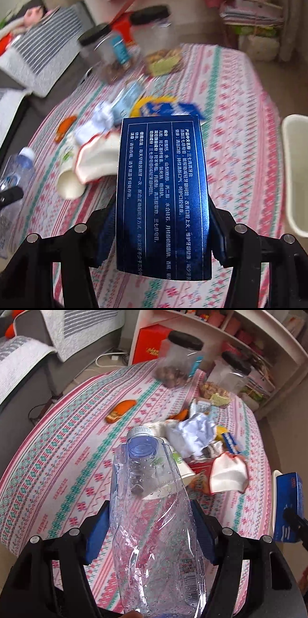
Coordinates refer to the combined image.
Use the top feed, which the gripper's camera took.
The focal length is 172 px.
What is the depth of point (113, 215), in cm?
9.5
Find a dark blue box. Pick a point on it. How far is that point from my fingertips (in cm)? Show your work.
Where the fingertips would meet: at (163, 200), depth ≈ 12.9 cm
Dark blue box: at (162, 194), depth ≈ 9.7 cm
Ahead = object depth - fingertip depth = 9.7 - 12.9 = -3.2 cm
Right of the fingertips ≈ -0.1 cm
Down from the fingertips ≈ -1.3 cm
Total distance = √(ahead² + right² + down²) = √((-3.2)² + (-0.1)² + (-1.3)²) = 3.5 cm
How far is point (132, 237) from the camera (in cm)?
8.9
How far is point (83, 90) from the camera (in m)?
0.482
